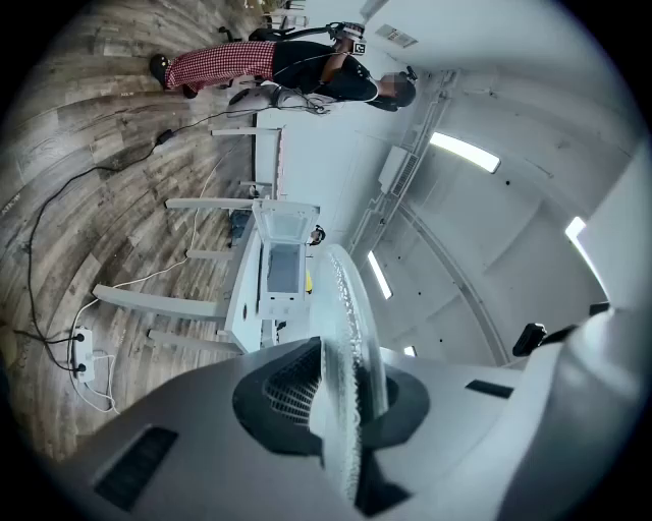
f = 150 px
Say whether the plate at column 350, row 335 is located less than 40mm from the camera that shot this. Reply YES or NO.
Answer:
NO
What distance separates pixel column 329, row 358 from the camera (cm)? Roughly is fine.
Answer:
8cm
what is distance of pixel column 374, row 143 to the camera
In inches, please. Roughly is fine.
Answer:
107in
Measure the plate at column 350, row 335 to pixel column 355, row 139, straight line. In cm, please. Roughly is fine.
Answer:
363cm
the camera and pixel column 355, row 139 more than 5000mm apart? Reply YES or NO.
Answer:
NO
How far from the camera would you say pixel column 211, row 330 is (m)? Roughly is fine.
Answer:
1.40m
